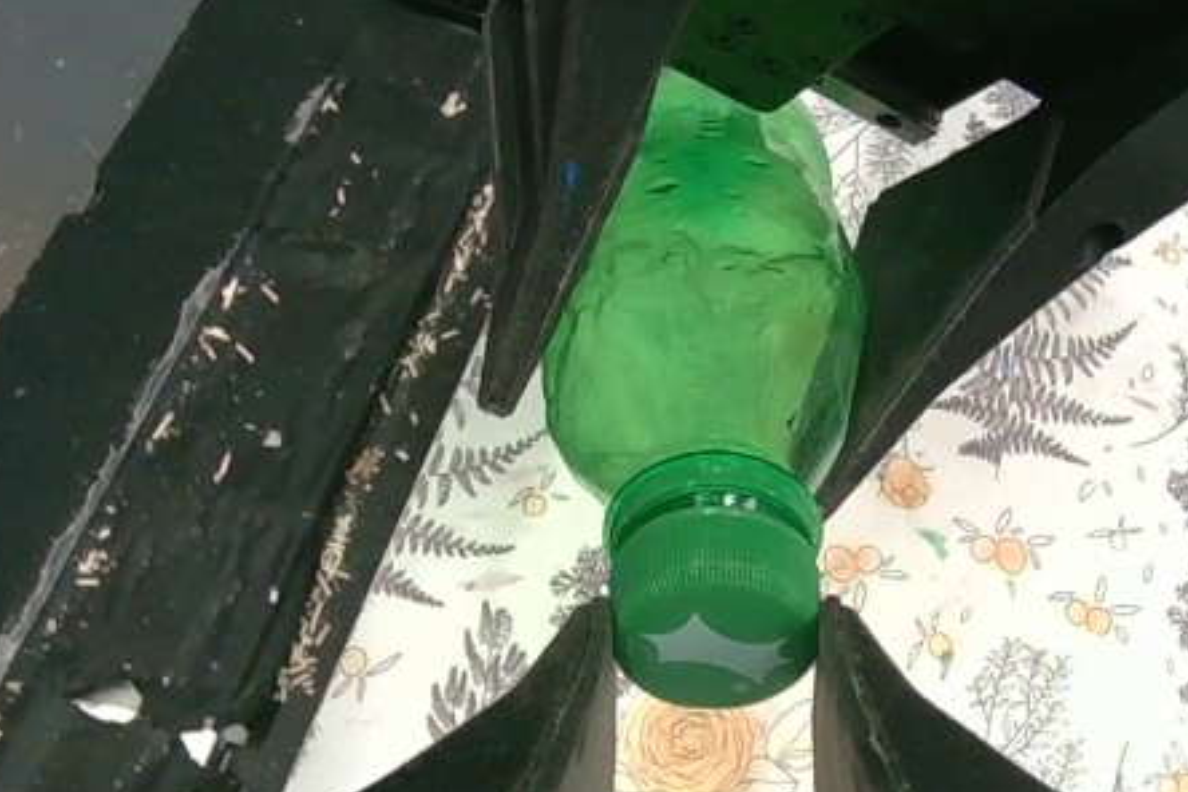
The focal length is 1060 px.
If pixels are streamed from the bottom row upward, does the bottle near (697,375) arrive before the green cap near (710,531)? no
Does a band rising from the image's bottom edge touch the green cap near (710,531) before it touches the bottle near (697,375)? yes
